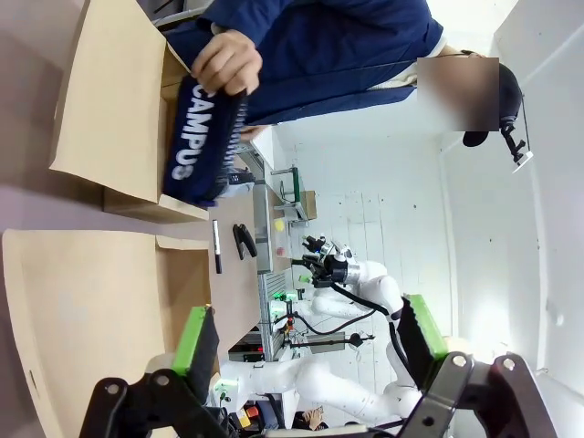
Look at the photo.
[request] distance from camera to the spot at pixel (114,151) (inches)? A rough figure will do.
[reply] ~11 inches.
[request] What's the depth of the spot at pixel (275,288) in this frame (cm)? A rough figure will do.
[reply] ~235 centimeters.
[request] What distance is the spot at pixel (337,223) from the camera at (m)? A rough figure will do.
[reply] ~3.60 meters.
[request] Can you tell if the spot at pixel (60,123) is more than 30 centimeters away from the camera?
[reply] No.
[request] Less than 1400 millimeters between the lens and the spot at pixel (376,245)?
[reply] No.
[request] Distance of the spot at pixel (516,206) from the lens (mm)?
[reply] ~2058 millimeters.
